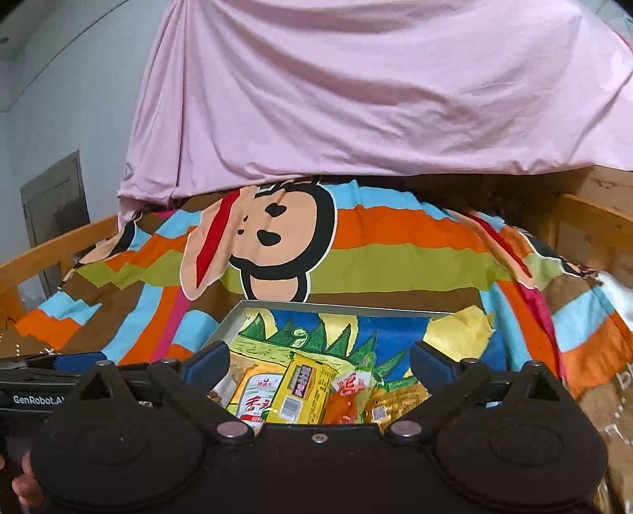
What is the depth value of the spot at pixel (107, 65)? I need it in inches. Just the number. 32.7
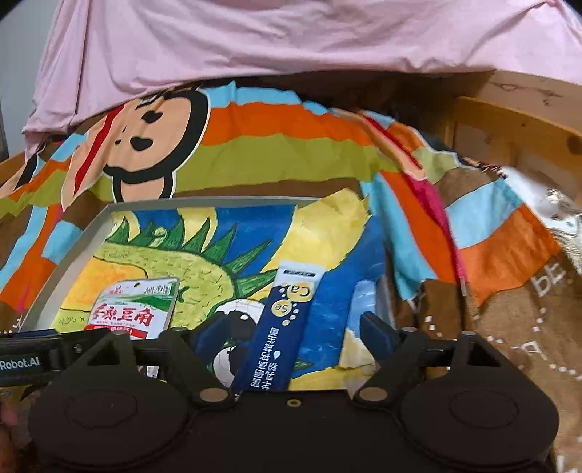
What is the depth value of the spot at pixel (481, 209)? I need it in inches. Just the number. 9.8
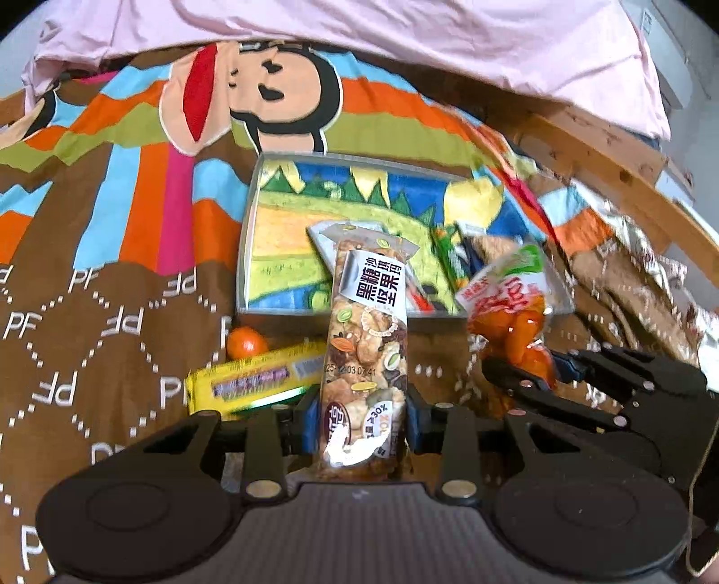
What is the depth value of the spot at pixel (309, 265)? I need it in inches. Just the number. 12.8
